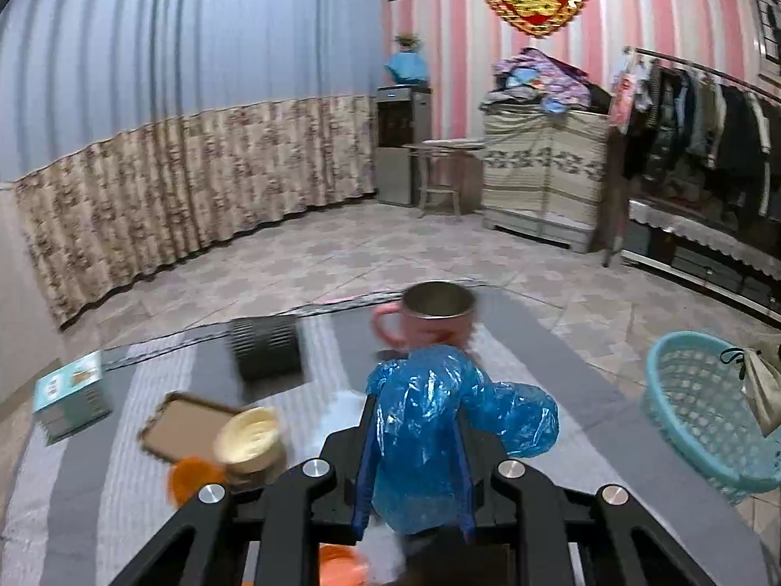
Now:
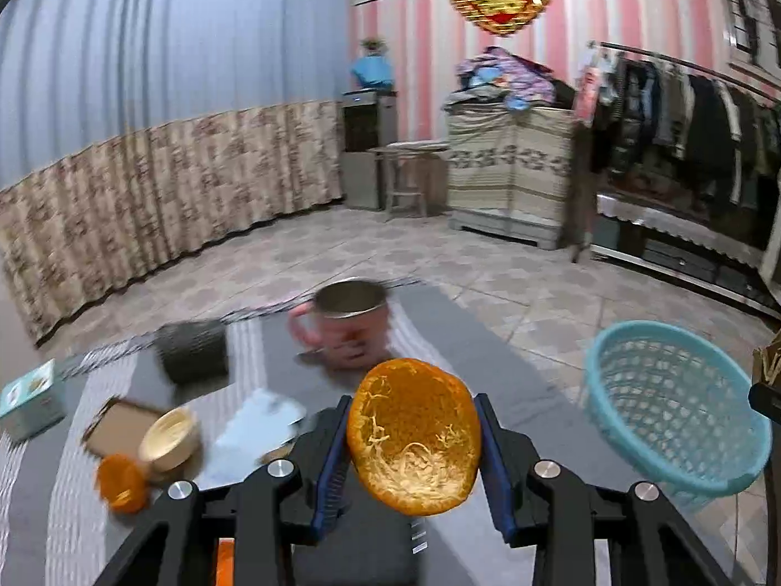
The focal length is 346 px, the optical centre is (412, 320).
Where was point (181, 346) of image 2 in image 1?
[259, 342]
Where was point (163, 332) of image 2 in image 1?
[235, 326]
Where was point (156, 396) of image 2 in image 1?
[224, 393]
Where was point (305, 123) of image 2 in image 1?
[339, 117]
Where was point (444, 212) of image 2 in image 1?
[477, 211]
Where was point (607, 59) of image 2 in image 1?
[642, 66]
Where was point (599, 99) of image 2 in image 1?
[635, 106]
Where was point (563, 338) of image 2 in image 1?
[596, 342]
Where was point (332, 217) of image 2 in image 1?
[365, 211]
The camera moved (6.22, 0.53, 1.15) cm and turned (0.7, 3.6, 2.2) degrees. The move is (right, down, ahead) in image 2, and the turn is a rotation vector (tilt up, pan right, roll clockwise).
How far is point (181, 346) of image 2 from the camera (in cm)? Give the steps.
Match in image 1: (259, 342)
Lens distortion: too large to triangulate
Depth by eye ≈ 27.7 cm
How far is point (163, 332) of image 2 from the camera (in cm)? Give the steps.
Match in image 1: (235, 326)
Lens distortion: too large to triangulate
Depth by eye ≈ 27.7 cm
